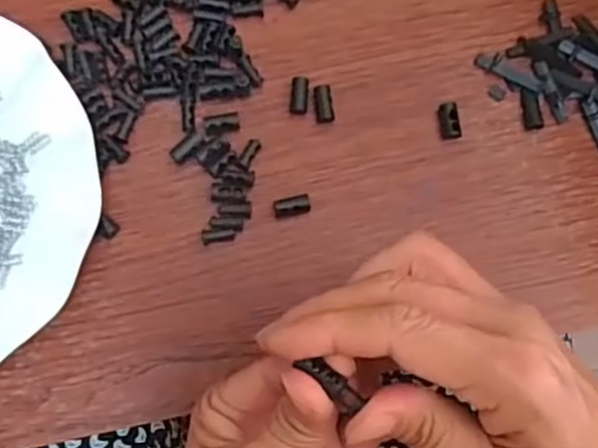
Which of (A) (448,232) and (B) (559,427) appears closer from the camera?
(B) (559,427)

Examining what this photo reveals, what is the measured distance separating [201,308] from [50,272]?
0.240 feet

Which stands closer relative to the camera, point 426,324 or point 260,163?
point 426,324

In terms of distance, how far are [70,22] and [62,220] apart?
0.11 metres

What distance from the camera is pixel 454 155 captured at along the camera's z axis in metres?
0.37

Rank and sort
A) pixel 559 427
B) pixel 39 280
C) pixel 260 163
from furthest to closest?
1. pixel 260 163
2. pixel 39 280
3. pixel 559 427

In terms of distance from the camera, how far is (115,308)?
0.34 meters

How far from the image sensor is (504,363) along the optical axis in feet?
0.69

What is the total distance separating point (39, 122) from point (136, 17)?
0.249 ft

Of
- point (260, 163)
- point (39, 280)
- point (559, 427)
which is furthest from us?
point (260, 163)

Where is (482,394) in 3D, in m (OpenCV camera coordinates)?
(0.058, 0.053, 0.215)

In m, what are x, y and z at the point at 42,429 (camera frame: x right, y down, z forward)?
(-0.124, 0.100, 0.334)

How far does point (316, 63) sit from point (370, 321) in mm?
194

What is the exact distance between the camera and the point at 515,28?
1.267 feet

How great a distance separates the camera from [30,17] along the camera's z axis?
1.199 ft

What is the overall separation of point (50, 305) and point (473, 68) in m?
0.25

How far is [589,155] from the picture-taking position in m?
0.37

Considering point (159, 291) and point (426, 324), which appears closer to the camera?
point (426, 324)

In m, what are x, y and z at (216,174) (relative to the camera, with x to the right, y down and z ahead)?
(-0.042, -0.025, 0.355)

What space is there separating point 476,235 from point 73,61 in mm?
228

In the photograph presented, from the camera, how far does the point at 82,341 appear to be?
34.2 cm

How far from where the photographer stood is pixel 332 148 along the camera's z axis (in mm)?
371

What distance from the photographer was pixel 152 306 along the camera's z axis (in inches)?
13.61
